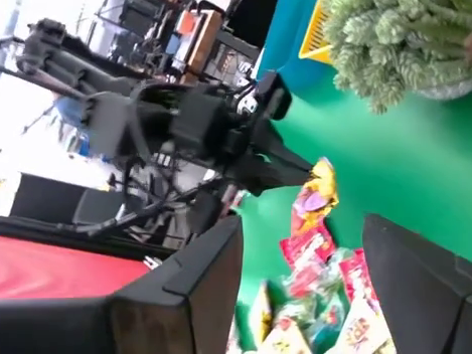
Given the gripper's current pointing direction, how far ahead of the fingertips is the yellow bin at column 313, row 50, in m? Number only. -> 0.382
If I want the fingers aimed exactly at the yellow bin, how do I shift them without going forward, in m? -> right: 0.040, up: 0.058
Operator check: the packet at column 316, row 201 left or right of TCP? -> right
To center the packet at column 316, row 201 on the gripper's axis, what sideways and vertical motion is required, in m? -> right: 0.023, down: 0.062
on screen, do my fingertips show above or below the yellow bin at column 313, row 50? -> below
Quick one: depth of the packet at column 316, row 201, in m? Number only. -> 0.276
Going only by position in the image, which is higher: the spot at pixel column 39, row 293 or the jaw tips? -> the jaw tips
